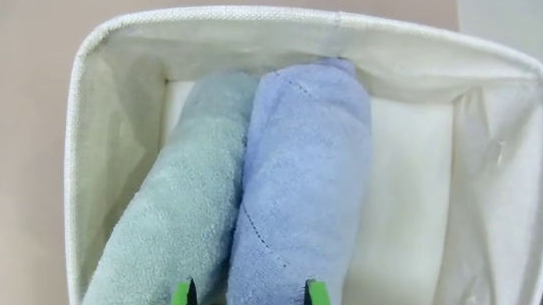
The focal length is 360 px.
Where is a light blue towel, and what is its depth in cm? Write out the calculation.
Pixel: (306, 164)
Edges: (235, 232), (352, 249)
Size in the image = √((352 − 235)² + (249 − 232)²) = 118 px
True size ≈ 6.1 cm
Depth = focal length × true size ÷ size in the image = 360 × 6.1 ÷ 118 = 18.6 cm
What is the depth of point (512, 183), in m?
0.20
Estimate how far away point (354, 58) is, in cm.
20.0
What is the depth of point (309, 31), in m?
0.17
